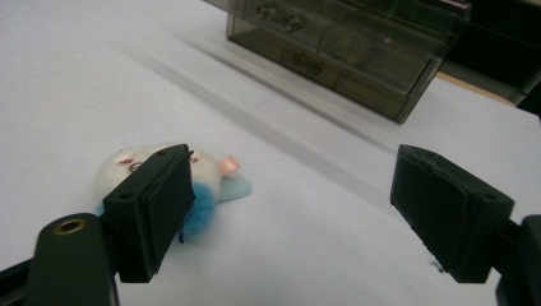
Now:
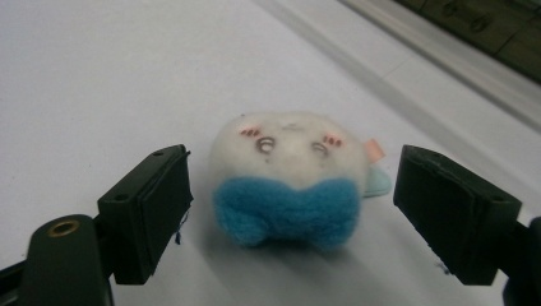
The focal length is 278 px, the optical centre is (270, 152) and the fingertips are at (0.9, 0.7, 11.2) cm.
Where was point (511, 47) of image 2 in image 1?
[344, 83]
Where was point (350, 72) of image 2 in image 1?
[222, 111]
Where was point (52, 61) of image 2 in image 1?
out of view
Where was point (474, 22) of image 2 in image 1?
[312, 67]
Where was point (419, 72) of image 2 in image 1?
[278, 106]
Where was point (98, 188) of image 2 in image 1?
out of view
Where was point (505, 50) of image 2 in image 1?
[340, 85]
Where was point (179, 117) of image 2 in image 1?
[69, 161]
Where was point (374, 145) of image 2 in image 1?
[230, 160]
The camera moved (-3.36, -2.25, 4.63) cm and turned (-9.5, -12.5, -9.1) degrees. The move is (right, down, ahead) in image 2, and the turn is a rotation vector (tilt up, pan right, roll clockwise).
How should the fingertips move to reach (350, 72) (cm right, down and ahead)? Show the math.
In image 1: (222, 111)
Lens distortion: small
Corrected for the turn = (222, 111) rotated by (9.5, 12.5, 9.1) degrees = (293, 61)
Parallax in x = 293 - 350 = -57 px
Pixels from centre = 293 - 270 = 23 px
Depth = (focal length * move right - pixels from centre * move ahead) / parallax = (278 * (-3.36) - 23 * 4.63) / (-57) = (-934.08 - 106.49) / (-57) = -1040.57 / (-57) = 18.3 cm
Right of the camera = (x - centre x) * depth / focal length = (350 - 270) * 18.3 / 278 = 5.3 cm
Down from the camera = (y - centre y) * depth / focal length = (72 - 152) * 18.3 / 278 = -5.3 cm
Offset = (right, down, depth) - fingertips = (5.3, -5.3, 18.3) - (0.9, 0.7, 11.2) = (4.4, -6.0, 7.1) cm
Is that point where the fingertips would close? no
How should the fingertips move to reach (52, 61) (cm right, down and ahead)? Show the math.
In image 1: out of view, so can't triangulate
Depth by eye ≈ 15.6 cm
Right of the camera = (x - centre x) * depth / focal length = (52 - 270) * 15.6 / 278 = -12.2 cm
Down from the camera = (y - centre y) * depth / focal length = (61 - 152) * 15.6 / 278 = -5.1 cm
Offset = (right, down, depth) - fingertips = (-12.2, -5.1, 15.6) - (0.9, 0.7, 11.2) = (-13.1, -5.8, 4.4) cm
Is that point where the fingertips would close? no
